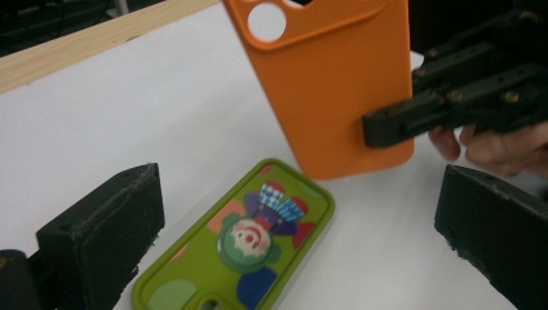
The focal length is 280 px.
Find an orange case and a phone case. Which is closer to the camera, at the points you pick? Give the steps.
Orange case: at (334, 67), depth ≈ 13.5 cm
Phone case: at (225, 269), depth ≈ 18.5 cm
Depths: 13.5 < 18.5
Answer: orange case
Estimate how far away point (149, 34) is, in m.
0.361
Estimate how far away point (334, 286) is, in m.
0.199
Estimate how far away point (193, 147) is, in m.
0.259
